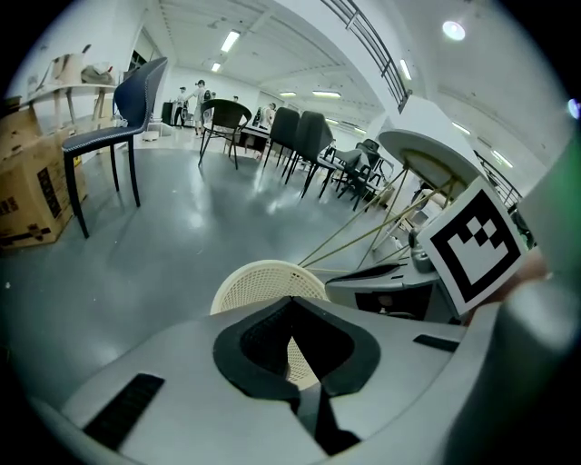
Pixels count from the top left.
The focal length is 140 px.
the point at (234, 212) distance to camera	0.890 m.
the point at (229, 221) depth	0.805 m.
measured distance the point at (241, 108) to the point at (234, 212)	1.067 m.
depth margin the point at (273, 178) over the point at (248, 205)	0.695 m.
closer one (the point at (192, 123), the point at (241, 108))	The point at (241, 108).
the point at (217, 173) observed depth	1.265 m.
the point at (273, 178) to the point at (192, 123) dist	6.752 m.
